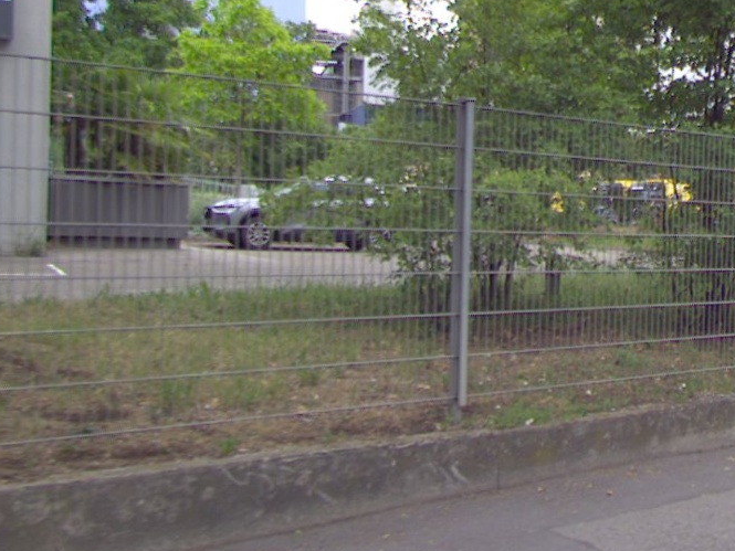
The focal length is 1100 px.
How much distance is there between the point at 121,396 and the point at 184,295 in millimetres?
3343

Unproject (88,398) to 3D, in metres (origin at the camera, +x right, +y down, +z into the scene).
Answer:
(-1.21, 0.52, 5.22)

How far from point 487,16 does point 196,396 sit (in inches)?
177

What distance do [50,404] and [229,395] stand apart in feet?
2.82

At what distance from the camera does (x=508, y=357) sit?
6822 mm

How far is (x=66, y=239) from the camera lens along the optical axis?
58.7 ft

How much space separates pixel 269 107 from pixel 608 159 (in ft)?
85.0

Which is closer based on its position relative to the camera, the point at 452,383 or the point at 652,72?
the point at 452,383

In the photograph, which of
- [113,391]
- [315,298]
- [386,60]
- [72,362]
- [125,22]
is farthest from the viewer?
[125,22]

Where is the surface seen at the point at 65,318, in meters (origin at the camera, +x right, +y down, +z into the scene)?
(-1.76, 0.24, 7.01)

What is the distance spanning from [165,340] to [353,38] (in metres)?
4.03

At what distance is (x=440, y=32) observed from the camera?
9649 mm

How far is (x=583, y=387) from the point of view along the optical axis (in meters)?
6.26

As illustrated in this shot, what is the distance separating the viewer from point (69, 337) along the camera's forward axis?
6.44m

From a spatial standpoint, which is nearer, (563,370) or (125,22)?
(563,370)

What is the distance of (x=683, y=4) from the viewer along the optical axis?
8643 mm

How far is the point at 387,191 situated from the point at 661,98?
123 inches

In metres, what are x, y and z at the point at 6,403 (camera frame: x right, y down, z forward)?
(-1.43, 0.49, 4.77)

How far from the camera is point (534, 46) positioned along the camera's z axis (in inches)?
340

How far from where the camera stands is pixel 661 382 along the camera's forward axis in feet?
21.0

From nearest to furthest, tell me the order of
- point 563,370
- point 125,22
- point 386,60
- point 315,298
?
point 563,370 → point 315,298 → point 386,60 → point 125,22

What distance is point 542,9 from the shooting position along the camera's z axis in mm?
9019

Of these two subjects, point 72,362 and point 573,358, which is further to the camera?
point 573,358
